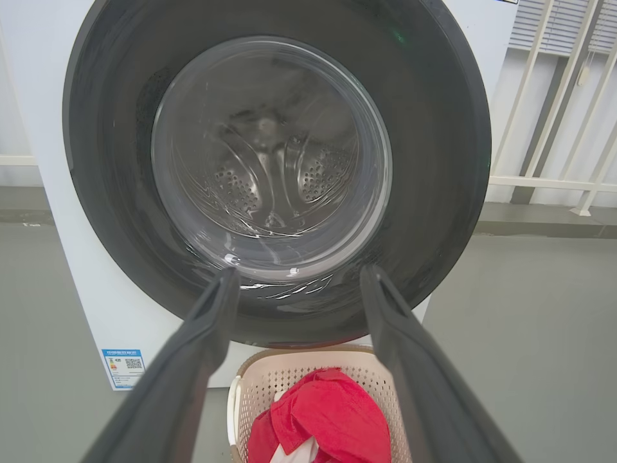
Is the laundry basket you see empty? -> No, it has cloth in it.
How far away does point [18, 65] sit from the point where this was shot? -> The camera is 14.3in from point [18, 65].
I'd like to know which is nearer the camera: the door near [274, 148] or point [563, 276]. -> The door near [274, 148], it seems.
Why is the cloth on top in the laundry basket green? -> It's actually red, not green.
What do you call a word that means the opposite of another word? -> A word with the opposite meaning is called an antonym.
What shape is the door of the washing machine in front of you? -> The washing machine's door is round.
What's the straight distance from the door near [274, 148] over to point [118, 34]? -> About 9.0in, straight-line.
